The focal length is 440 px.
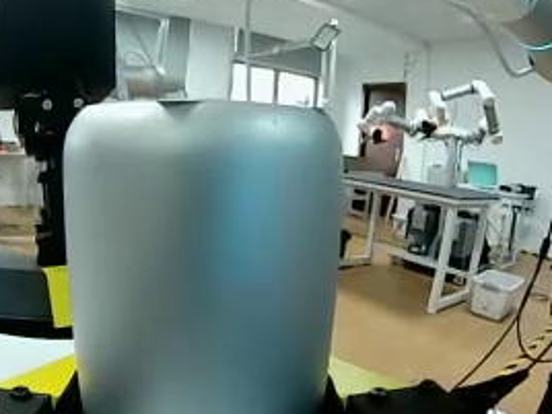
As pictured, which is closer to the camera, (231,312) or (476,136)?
(231,312)

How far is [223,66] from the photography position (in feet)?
16.855

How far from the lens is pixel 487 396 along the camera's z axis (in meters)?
0.889

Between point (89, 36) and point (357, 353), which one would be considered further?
point (357, 353)

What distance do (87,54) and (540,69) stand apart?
0.719 metres

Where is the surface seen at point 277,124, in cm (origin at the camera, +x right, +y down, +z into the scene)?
(0.0, -1.4, 7.2)

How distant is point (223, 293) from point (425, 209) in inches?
150.31

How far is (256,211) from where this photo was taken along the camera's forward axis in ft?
0.231

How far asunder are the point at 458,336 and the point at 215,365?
258.5 cm

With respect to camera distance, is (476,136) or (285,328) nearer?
(285,328)

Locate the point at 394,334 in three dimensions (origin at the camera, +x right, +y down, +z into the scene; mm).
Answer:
(674, 701, 2294)

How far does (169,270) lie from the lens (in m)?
0.069

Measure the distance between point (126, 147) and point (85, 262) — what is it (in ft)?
0.077

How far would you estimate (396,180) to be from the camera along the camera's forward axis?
339.2cm

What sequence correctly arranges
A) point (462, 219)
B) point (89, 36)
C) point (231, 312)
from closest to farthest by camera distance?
point (231, 312), point (89, 36), point (462, 219)

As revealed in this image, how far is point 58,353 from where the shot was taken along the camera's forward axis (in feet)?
1.002

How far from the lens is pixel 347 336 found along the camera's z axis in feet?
7.281

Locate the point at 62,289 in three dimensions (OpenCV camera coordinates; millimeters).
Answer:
(-94, 37, 175)

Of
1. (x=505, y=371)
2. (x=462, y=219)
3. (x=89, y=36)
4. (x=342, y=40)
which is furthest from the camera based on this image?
(x=342, y=40)

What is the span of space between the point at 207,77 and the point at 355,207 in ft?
8.404

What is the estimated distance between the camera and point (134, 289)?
0.070m

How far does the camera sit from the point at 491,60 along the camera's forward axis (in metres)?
4.808
